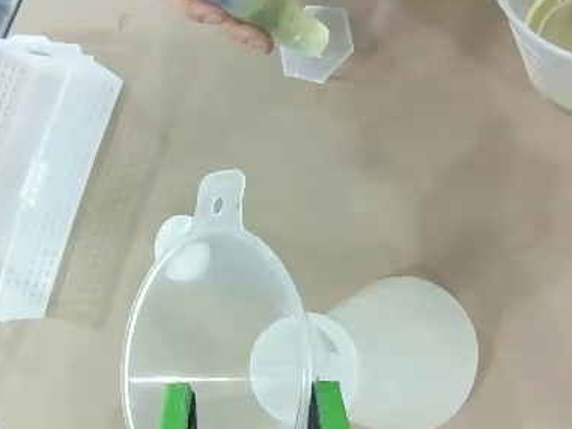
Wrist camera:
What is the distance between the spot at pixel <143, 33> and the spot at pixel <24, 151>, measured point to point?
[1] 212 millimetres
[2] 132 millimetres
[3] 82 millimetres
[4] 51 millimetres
1
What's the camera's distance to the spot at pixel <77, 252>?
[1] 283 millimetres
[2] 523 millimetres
2
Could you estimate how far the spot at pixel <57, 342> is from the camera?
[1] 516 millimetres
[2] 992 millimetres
1
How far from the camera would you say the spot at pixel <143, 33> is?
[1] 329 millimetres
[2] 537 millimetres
2
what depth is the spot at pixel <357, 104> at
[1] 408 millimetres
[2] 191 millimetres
1
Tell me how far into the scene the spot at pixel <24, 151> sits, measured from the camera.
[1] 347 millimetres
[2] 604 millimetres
2
